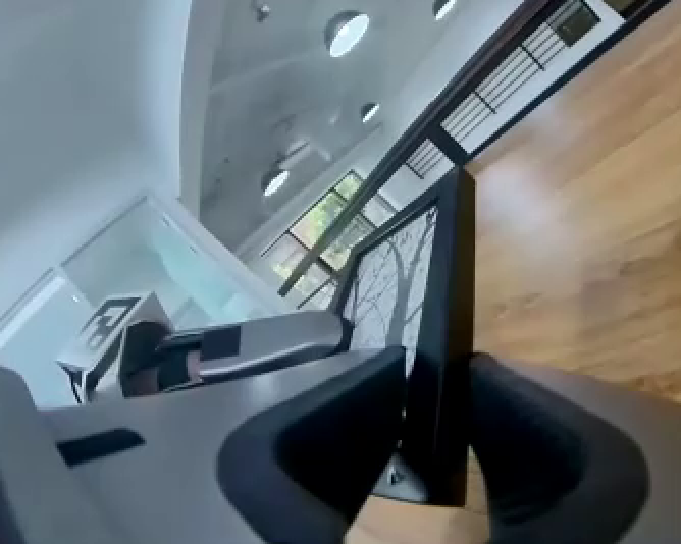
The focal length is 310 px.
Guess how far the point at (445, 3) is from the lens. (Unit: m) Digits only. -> 3.675
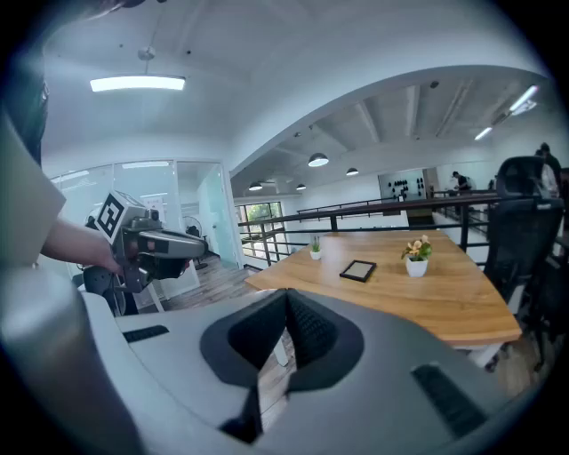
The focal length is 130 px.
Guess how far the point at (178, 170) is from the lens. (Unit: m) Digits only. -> 2.175
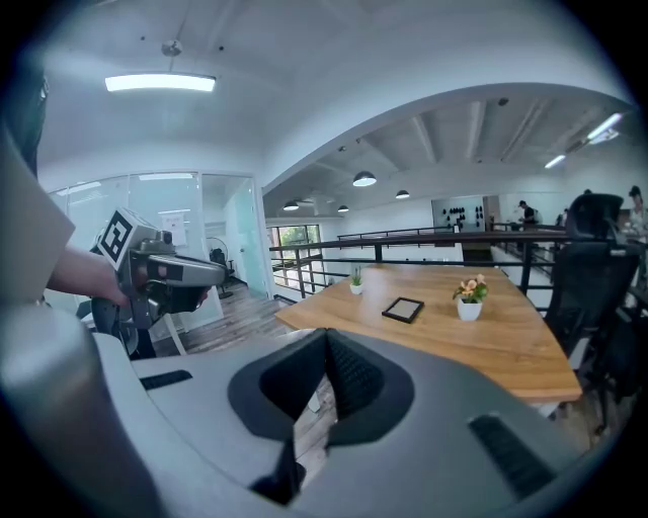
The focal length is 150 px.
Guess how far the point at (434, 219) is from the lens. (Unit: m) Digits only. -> 5.262
